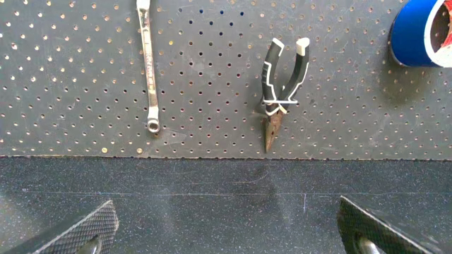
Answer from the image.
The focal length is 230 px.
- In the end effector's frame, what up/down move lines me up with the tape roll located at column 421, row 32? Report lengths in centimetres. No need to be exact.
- Up 5 centimetres.
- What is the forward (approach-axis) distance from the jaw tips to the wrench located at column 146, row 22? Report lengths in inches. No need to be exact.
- 9 inches.
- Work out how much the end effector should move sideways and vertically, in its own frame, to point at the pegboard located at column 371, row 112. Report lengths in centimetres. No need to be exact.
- Right 21 centimetres; down 6 centimetres.
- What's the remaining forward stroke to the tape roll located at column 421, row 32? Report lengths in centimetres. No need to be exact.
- 24 centimetres.
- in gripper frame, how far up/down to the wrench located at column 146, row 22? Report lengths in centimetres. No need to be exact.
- Up 7 centimetres.
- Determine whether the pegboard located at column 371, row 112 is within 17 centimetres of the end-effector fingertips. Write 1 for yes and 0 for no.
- 0
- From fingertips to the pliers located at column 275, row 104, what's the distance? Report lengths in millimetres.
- 225 millimetres.
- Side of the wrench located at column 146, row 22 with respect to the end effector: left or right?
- Left.
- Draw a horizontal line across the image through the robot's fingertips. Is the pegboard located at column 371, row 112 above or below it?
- Above.
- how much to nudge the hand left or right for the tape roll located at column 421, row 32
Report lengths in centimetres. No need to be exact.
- Right 23 centimetres.
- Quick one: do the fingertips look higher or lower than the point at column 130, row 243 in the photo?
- Higher.
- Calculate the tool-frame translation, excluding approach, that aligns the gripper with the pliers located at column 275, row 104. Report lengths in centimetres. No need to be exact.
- Right 6 centimetres; down 3 centimetres.
